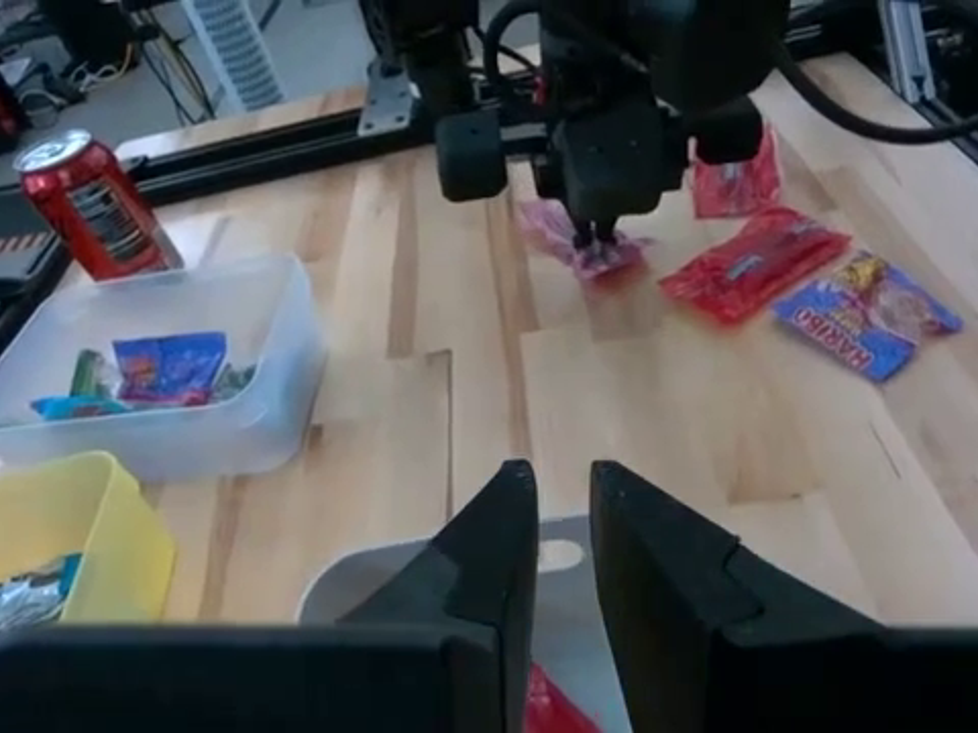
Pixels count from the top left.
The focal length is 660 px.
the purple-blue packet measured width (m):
0.068
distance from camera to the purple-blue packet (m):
0.362
